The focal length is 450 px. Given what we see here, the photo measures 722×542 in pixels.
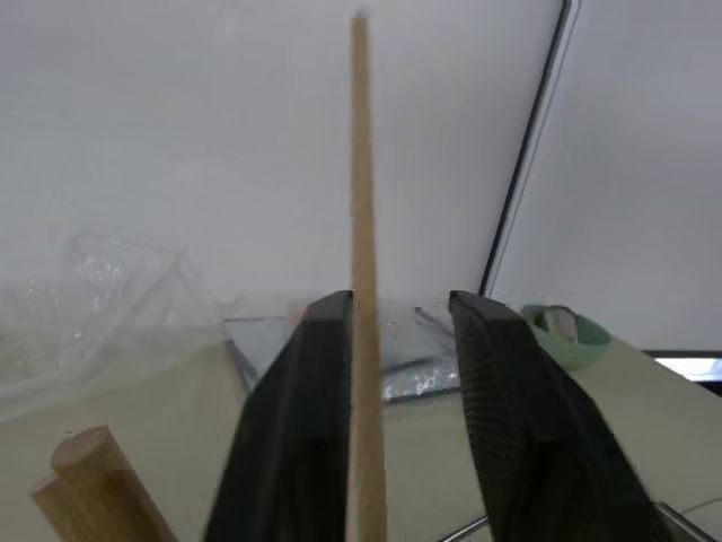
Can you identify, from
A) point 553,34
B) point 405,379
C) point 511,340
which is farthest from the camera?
point 553,34

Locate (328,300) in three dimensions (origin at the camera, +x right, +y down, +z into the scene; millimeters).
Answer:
(-6, 5, 86)

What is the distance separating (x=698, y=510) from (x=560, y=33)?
0.778m

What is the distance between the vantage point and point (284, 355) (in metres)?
0.072

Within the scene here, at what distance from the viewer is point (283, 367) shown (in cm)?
7.0

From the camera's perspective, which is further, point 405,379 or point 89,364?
point 405,379

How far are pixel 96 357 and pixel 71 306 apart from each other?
6.6 cm

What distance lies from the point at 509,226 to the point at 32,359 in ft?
2.849

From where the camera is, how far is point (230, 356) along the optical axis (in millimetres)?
518

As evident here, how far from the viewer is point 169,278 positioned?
0.419 metres

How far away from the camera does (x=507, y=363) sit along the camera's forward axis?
69 millimetres

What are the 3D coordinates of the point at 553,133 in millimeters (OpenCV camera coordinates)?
(389, -281, 890)

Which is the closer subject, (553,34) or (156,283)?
(156,283)

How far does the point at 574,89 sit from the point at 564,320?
1.554 ft

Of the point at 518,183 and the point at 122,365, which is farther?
the point at 518,183

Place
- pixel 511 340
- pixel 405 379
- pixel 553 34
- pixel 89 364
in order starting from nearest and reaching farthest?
pixel 511 340 < pixel 89 364 < pixel 405 379 < pixel 553 34

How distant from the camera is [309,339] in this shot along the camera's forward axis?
0.073 meters

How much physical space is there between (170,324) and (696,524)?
0.506m

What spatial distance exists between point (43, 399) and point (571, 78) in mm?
952

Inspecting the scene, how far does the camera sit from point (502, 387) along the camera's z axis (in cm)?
6.7

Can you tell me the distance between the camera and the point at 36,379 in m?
0.359

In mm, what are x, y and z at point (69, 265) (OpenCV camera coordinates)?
(-287, -8, 440)

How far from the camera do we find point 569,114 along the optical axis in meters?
0.881
